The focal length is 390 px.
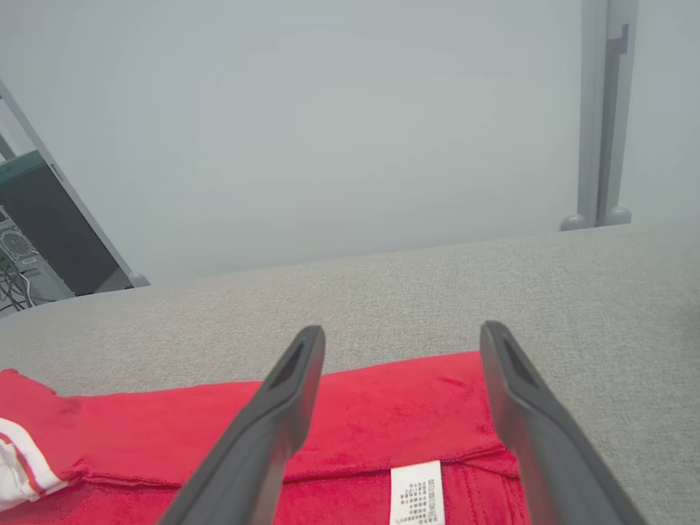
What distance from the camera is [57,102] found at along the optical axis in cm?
74.4

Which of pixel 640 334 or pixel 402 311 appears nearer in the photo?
pixel 640 334

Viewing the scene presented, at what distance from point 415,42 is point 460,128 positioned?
136 mm

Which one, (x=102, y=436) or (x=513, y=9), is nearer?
(x=102, y=436)

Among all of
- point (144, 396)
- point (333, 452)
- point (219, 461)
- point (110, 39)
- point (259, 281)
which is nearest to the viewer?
point (219, 461)

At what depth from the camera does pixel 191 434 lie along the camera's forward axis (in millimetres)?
256

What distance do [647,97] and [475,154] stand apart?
0.254 metres

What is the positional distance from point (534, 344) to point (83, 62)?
0.825 meters

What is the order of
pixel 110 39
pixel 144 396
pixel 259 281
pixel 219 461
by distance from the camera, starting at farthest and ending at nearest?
pixel 110 39
pixel 259 281
pixel 144 396
pixel 219 461

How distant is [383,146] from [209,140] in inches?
11.91

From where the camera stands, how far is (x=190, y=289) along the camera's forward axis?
20.02 inches

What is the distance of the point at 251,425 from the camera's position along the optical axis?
0.076m

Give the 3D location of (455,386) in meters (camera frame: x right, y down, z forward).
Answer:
(0.065, 0.077, 0.230)

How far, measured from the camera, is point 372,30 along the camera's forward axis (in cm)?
58.6

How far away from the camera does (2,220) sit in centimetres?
132.6

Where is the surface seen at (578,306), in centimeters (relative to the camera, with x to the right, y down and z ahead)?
(17.2, 3.2, 27.2)

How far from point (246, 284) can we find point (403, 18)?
426mm

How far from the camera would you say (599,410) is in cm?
19.5

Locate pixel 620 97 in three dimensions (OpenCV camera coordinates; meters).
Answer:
(0.393, -0.242, 0.540)

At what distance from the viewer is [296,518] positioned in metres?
0.194

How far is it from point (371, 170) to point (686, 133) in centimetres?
48.7

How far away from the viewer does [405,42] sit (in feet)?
1.909

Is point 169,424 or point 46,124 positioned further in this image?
point 46,124
